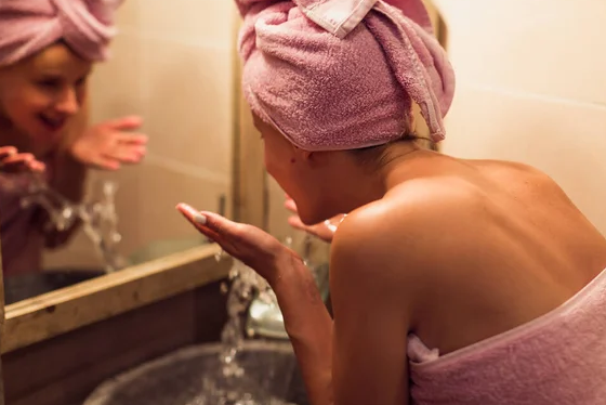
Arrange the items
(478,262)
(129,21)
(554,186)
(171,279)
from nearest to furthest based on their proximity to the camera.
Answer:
(478,262), (554,186), (171,279), (129,21)

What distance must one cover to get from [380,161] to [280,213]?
1.47ft

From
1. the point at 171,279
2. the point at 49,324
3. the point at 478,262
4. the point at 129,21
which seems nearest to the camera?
the point at 478,262

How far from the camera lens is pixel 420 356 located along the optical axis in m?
0.69

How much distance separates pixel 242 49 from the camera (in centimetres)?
83

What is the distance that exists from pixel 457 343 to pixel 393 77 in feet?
0.88

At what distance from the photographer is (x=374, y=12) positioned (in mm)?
740

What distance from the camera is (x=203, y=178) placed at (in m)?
1.37

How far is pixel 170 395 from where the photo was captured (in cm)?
105

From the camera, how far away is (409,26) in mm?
759

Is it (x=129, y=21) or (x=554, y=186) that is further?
(x=129, y=21)

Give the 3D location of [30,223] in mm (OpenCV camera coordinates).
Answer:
(-469, 36, 1261)

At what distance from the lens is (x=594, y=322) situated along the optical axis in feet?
2.26

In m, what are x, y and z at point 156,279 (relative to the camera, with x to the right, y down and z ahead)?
(-0.22, 0.12, 1.11)

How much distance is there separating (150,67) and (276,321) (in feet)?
1.96

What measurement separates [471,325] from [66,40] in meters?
0.76

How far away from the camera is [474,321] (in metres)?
0.67

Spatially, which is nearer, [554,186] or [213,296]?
[554,186]

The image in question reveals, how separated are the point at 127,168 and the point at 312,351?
749 millimetres

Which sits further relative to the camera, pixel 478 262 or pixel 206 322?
pixel 206 322

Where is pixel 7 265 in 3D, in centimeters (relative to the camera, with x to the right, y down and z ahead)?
(-44, 9, 109)

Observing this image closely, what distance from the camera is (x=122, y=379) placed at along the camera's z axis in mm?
1013

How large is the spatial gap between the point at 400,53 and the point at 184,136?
75 cm
